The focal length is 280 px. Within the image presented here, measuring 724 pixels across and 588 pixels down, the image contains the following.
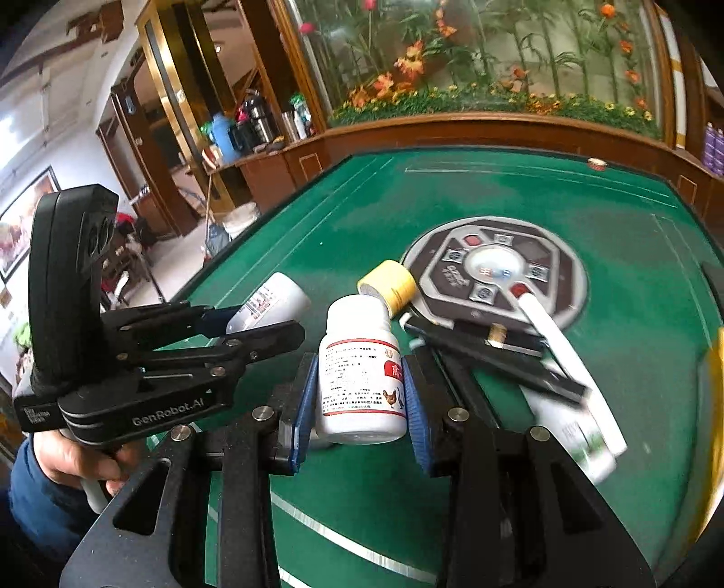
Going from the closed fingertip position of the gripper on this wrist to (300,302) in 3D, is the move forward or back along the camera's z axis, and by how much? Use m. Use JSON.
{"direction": "forward", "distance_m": 0.037}

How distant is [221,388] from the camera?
10.1cm

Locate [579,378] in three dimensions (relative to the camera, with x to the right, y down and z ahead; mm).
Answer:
(146, 54, 135)

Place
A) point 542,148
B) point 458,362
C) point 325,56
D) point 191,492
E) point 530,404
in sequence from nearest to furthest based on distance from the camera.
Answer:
point 191,492, point 530,404, point 458,362, point 542,148, point 325,56

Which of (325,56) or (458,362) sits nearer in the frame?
(458,362)

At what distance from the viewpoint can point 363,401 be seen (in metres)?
0.09

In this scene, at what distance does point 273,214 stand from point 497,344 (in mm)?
446

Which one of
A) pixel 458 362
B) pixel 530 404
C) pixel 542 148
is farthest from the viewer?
pixel 542 148

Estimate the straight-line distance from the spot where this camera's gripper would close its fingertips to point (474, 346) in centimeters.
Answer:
8.0

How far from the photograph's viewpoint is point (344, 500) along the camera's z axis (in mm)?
138

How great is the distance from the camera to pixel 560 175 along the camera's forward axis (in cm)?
36.0

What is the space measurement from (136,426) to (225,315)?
0.10 meters

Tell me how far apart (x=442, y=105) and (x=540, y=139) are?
0.46 m

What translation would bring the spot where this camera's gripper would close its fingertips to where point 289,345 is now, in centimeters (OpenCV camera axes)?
(-4.2, -0.7, 3.0)

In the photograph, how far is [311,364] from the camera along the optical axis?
0.11 meters

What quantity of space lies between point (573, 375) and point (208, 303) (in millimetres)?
400

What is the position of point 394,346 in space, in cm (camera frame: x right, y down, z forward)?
(1.5, 2.1, 11.2)

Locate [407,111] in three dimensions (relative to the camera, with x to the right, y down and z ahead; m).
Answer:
(0.227, -0.853, 1.080)

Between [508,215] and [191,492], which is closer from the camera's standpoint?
[191,492]

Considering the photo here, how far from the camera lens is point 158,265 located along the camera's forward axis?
2664 millimetres

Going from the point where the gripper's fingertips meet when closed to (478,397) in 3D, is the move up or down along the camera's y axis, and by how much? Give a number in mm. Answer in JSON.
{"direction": "down", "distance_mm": 26}

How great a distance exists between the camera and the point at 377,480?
0.472 feet

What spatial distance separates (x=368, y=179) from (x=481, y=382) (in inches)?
17.23

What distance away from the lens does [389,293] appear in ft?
0.71

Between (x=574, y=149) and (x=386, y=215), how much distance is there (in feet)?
3.48

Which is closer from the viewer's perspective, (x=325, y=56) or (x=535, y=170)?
(x=535, y=170)

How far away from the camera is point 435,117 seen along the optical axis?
1.00m
